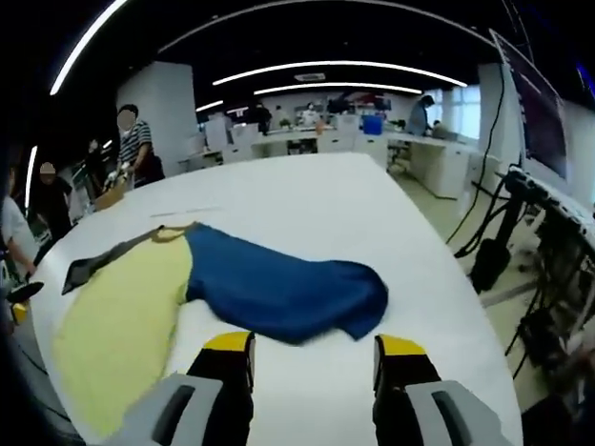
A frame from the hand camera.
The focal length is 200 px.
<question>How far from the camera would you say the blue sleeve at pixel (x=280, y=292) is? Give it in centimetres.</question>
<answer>21.6</answer>
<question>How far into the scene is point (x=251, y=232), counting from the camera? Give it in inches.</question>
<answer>13.8</answer>
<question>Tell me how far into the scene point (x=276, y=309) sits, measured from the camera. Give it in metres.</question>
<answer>0.195</answer>
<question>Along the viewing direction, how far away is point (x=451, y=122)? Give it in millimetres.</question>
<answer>3182</answer>
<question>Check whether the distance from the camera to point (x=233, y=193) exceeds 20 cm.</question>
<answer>yep</answer>
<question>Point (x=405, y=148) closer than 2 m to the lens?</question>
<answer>nope</answer>
